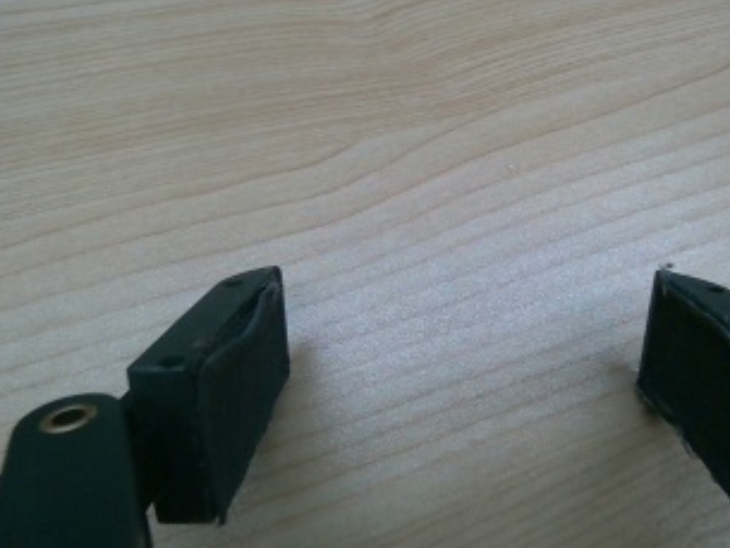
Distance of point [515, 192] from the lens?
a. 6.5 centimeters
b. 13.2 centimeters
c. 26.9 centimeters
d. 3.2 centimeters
b

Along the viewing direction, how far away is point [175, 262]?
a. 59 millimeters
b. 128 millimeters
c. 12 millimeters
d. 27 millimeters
b

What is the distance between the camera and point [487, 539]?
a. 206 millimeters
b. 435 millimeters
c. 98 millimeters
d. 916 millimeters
c

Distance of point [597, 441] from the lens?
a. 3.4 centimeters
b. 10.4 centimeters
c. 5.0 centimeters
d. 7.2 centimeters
b

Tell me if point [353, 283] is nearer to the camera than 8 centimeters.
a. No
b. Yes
a

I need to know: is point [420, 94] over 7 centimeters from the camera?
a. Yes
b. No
a

